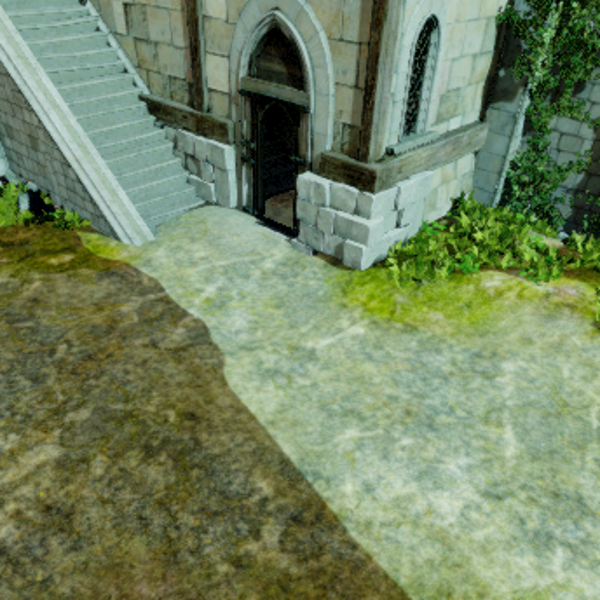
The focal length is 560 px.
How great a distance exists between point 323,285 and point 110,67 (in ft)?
24.2

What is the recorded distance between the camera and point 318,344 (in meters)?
8.85

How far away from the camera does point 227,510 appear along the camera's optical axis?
6.13 m

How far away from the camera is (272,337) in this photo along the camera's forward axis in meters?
8.97

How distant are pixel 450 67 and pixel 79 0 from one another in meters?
8.62

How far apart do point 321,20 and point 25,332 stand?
6874 millimetres

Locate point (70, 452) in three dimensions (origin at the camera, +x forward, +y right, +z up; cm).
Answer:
(671, -286, -192)

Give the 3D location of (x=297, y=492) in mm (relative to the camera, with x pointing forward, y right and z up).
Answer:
(6333, -33, -2307)

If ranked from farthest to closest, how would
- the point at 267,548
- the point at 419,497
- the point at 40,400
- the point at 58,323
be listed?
the point at 58,323 → the point at 40,400 → the point at 419,497 → the point at 267,548

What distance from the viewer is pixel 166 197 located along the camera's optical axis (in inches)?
498

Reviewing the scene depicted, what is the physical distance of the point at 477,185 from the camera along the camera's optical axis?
513 inches

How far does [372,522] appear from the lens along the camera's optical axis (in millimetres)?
6017

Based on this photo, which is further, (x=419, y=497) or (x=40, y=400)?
(x=40, y=400)

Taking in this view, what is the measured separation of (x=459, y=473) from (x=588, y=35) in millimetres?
8859

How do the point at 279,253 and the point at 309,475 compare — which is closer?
the point at 309,475

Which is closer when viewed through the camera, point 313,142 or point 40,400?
point 40,400

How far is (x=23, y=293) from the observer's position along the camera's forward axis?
9.85 metres

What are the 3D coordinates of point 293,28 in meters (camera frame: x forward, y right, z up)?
(10.18, -0.11, 4.35)

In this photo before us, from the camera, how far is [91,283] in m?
10.2

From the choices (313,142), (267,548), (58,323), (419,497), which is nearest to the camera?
(267,548)

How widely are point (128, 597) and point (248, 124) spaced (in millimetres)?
9105

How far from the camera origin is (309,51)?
33.4 ft

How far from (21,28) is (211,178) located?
487 centimetres
